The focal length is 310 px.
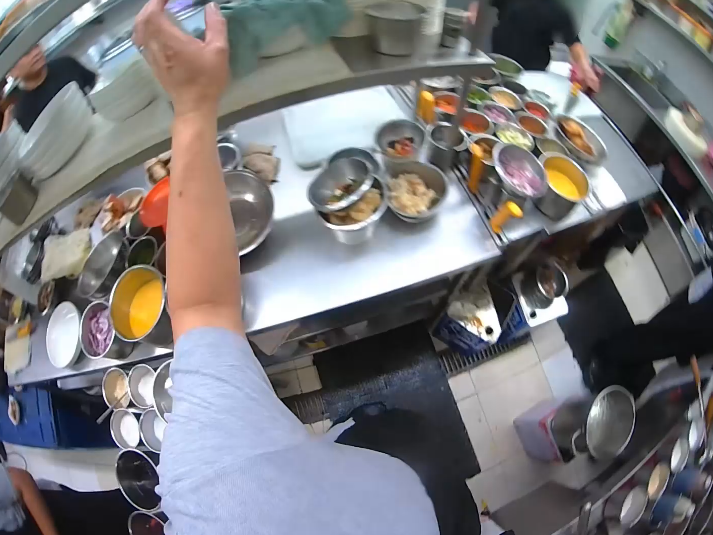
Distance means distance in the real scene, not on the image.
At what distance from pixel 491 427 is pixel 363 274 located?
3.615 feet

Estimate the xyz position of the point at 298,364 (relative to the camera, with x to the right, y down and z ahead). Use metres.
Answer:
(-0.288, 0.477, 1.473)

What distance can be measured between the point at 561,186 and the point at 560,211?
0.259 feet

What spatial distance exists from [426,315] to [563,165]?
0.920 m

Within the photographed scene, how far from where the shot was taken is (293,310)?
78.2 cm

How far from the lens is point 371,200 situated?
68.7cm

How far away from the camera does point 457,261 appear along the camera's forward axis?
801 millimetres

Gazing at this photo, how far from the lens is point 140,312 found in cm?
66.2

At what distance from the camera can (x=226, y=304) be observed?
301 mm

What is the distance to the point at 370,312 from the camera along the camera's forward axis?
1.278 meters

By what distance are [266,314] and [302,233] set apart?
8.94 inches

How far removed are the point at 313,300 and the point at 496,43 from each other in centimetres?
169.3

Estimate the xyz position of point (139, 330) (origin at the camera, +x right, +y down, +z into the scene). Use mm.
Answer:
(-549, 164, 639)

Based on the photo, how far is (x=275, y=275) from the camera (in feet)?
2.576

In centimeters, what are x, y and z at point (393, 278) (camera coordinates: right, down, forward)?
(9.5, 3.0, 80.8)

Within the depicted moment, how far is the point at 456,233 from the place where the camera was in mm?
847

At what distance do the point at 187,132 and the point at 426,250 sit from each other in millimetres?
669

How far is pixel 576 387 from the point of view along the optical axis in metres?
1.281
